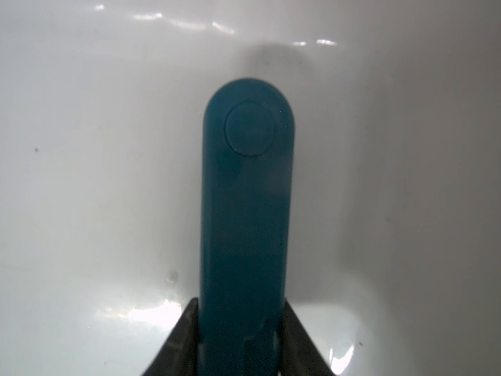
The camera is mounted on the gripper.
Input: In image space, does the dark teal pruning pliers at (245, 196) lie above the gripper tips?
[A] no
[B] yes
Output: B
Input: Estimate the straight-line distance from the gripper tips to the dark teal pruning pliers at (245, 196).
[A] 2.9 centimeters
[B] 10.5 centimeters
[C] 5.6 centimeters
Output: C
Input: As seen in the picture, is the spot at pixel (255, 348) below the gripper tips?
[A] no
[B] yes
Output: B
